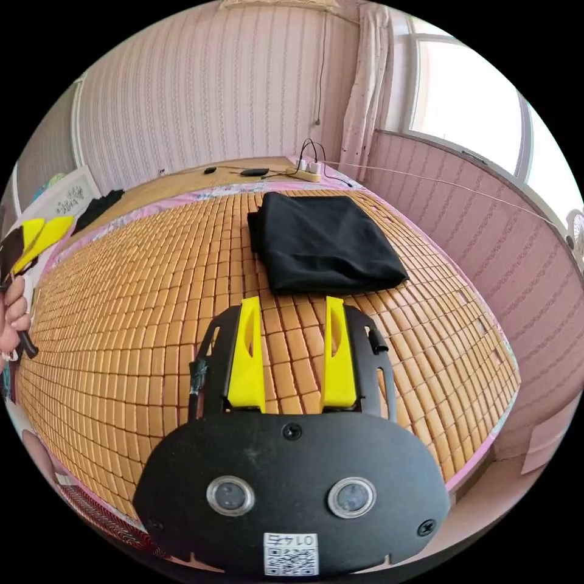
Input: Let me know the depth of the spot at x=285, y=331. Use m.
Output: 0.209 m
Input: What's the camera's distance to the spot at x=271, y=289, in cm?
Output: 24.2 cm
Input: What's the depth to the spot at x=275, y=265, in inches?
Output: 9.3 in
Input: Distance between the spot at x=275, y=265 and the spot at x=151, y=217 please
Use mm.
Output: 586 mm
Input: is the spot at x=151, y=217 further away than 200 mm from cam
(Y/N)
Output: Y
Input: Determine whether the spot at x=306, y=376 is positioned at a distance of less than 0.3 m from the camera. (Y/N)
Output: Y
